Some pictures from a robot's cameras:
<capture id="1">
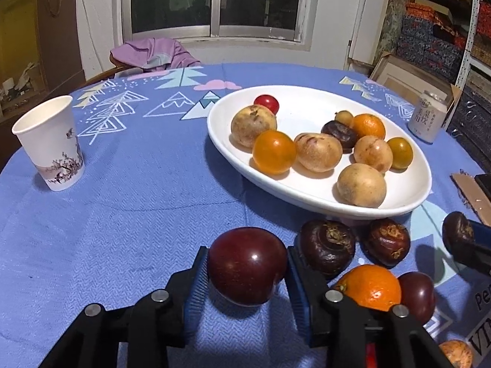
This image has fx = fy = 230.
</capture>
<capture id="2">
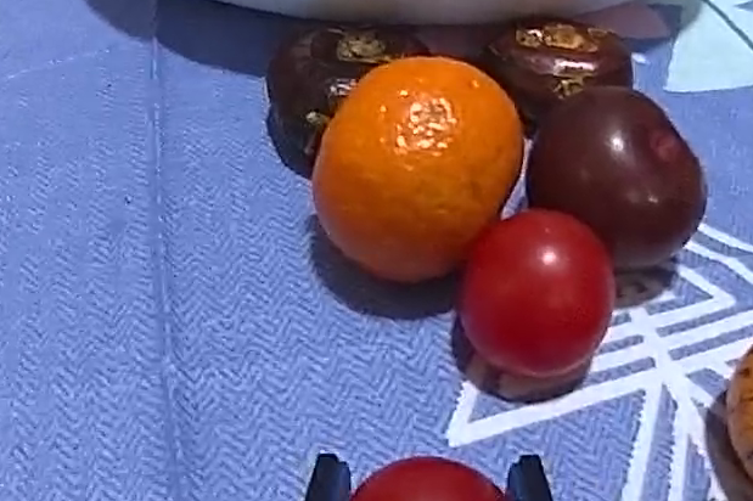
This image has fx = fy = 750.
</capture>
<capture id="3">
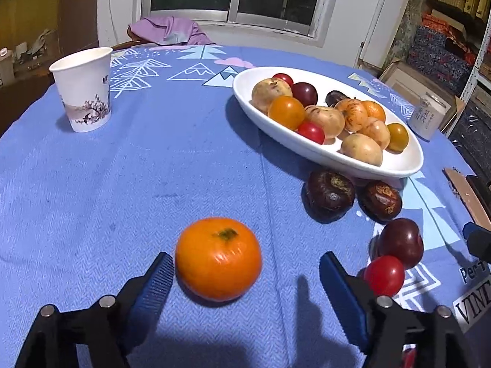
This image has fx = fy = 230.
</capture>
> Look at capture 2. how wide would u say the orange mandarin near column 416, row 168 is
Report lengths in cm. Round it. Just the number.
4
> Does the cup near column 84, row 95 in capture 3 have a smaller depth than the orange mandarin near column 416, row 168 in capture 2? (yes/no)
No
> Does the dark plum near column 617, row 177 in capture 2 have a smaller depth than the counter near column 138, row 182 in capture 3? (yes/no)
Yes
